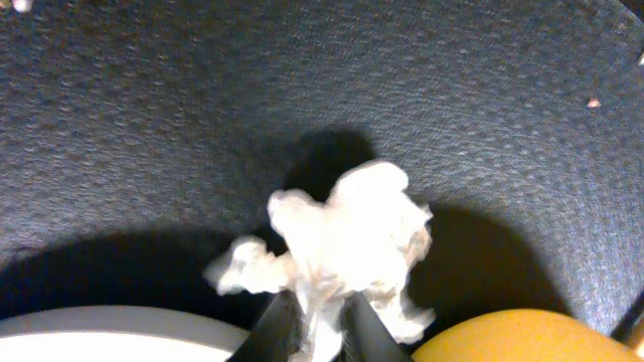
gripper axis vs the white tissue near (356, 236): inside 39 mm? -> yes
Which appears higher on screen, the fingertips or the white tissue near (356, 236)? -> the white tissue near (356, 236)
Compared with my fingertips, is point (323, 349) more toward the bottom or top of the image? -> bottom
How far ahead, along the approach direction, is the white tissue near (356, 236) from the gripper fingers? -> 7 mm
